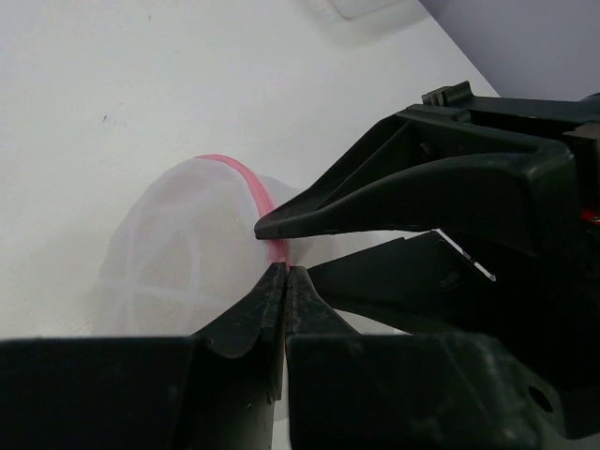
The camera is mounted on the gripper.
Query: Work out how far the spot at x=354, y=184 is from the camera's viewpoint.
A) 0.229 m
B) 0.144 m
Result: B
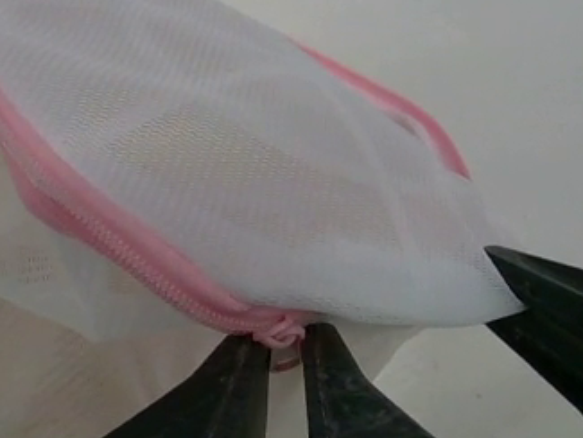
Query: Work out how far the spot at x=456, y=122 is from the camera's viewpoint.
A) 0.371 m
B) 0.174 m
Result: A
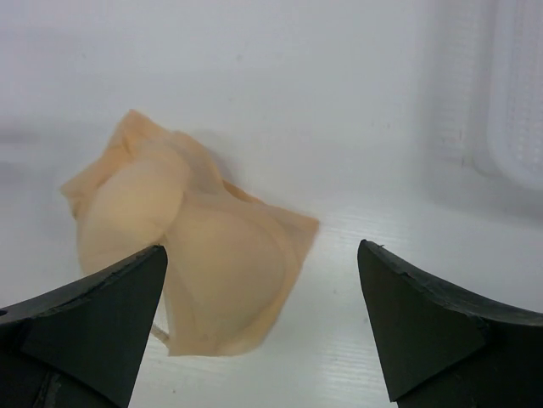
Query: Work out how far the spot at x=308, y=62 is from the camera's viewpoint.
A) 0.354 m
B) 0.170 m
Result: A
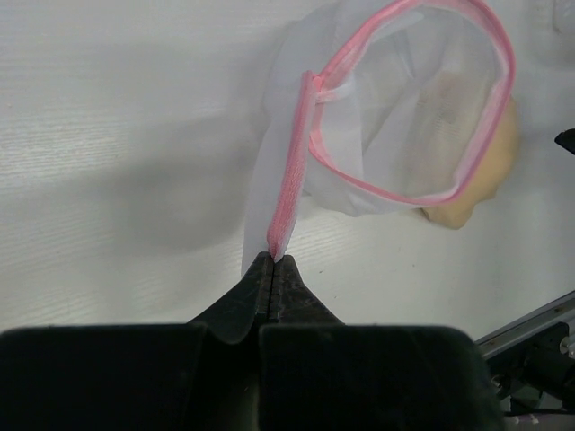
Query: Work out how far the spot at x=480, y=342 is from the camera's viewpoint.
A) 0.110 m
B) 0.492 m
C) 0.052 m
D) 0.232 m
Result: B
